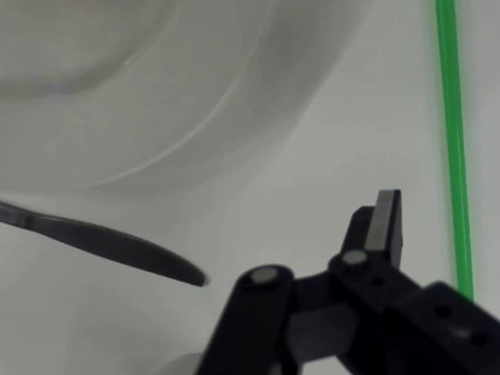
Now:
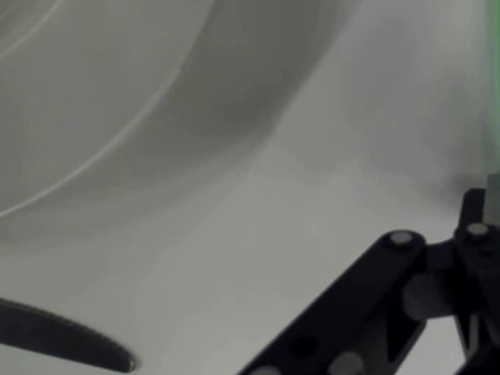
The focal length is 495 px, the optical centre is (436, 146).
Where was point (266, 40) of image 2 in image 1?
[296, 53]
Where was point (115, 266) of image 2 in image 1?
[194, 209]
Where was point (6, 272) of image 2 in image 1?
[123, 211]
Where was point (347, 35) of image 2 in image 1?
[352, 49]
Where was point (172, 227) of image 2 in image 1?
[233, 182]
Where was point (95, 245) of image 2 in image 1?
[181, 194]
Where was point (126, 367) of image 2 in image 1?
[201, 283]
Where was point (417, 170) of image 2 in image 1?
[402, 144]
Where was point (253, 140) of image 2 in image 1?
[288, 122]
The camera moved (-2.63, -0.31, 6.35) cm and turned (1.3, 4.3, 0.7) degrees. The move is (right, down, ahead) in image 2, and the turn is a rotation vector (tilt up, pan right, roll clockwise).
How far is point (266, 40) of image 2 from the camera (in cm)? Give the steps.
Match in image 1: (296, 53)
Lens distortion: small
Without the rotation = (296, 53) rotated by (-1.3, -4.3, -0.7) degrees = (254, 64)
Shift in y = 64 − 40 = 24 px
Pixels from centre = 64 − 146 = -82 px
Depth = (focal length × move down − pixels from centre × move ahead) / shift = (495 × (-0.31) − (-82) × 6.35) / 24 = (-153.45 − (-520.7)) / 24 = 367.25 / 24 = 15.3 cm
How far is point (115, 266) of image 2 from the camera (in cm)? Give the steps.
Match in image 1: (194, 209)
Lens distortion: small
Without the rotation = (194, 209) rotated by (-1.3, -4.3, -0.7) degrees = (146, 227)
Shift in y = 227 − 266 = -39 px
Pixels from centre = 227 − 146 = 81 px
Depth = (focal length × move down − pixels from centre × move ahead) / shift = (495 × (-0.31) − 81 × 6.35) / (-39) = (-153.45 − 514.35) / (-39) = -667.8 / (-39) = 17.1 cm
